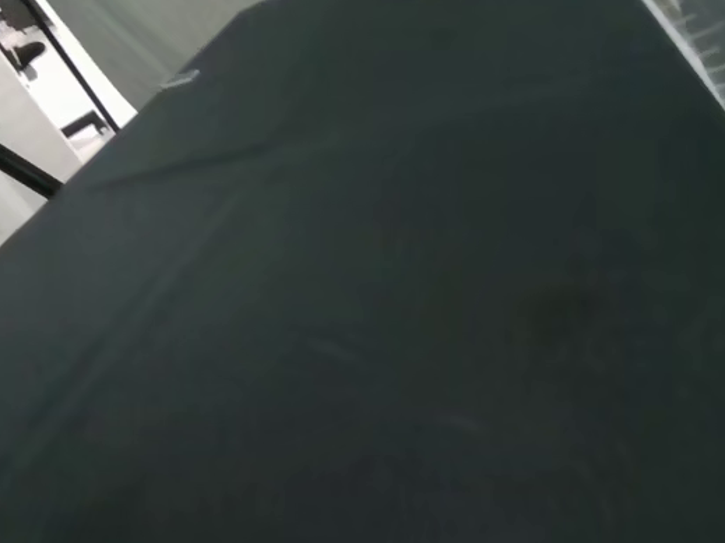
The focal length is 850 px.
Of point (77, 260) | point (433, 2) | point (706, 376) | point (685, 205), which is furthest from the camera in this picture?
point (433, 2)

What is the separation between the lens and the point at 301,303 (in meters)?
0.428

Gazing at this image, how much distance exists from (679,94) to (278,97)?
1.115ft

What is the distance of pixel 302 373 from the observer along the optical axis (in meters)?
0.382

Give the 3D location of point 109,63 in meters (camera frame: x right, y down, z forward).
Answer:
(-0.582, -0.480, 2.007)

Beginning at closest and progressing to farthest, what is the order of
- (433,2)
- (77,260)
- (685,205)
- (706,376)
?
(706,376) → (685,205) → (77,260) → (433,2)

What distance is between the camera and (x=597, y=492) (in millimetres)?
266

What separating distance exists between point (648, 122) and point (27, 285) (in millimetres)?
426

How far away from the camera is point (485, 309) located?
0.360 meters

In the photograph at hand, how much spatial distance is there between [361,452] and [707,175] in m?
0.188

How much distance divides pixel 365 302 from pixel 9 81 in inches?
64.72

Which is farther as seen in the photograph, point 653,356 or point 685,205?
point 685,205

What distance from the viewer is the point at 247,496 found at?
33.5cm

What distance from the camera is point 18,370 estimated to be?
20.06 inches

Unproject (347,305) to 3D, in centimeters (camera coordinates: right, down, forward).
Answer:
(-0.7, 1.6, 41.0)

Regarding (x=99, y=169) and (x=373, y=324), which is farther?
(x=99, y=169)

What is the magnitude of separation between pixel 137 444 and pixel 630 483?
23.1 cm

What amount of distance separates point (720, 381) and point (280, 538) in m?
0.163

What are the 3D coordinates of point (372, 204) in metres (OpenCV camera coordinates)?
(0.005, -0.037, 0.476)

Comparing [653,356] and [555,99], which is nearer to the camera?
[653,356]

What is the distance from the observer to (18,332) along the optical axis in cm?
55.1

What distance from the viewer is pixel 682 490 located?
25.4cm

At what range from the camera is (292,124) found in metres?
0.619
